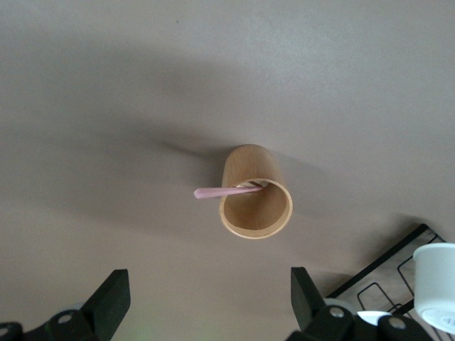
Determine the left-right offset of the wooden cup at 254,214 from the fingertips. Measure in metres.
Right 0.046 metres.
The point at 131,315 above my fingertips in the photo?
No.
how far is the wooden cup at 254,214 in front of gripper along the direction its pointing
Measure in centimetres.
Around 19.5 centimetres.
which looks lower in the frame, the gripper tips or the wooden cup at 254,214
The gripper tips.
